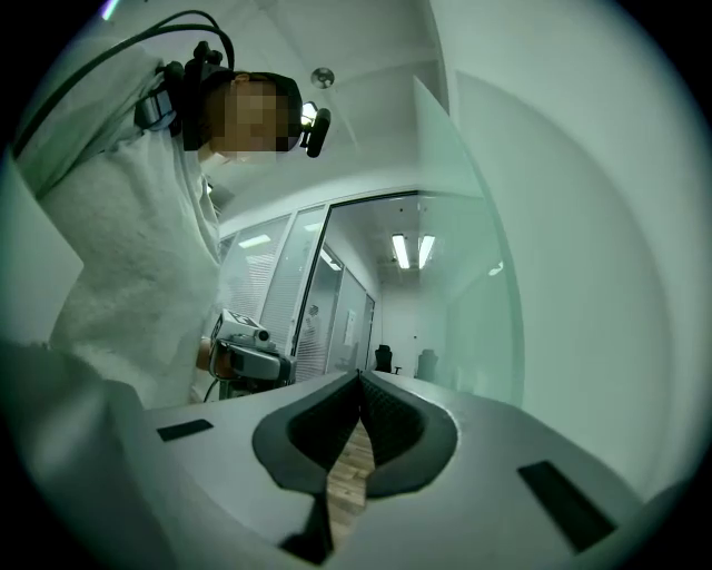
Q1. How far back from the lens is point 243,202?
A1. 2533mm

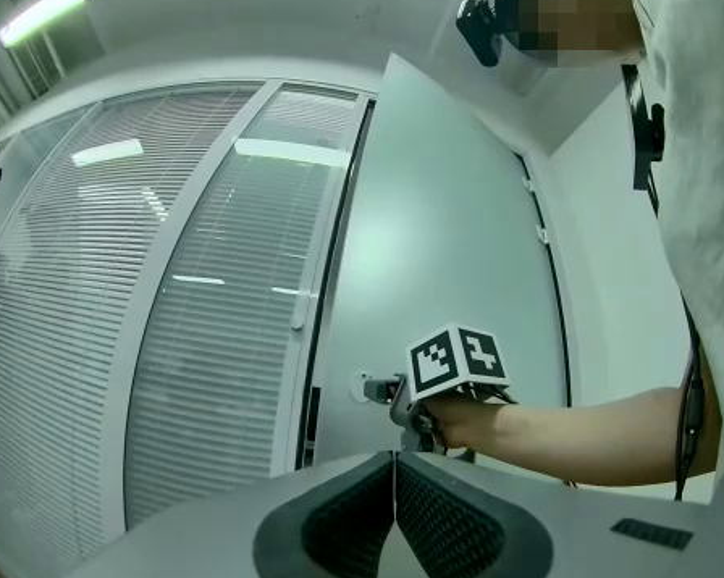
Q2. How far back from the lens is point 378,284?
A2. 662mm

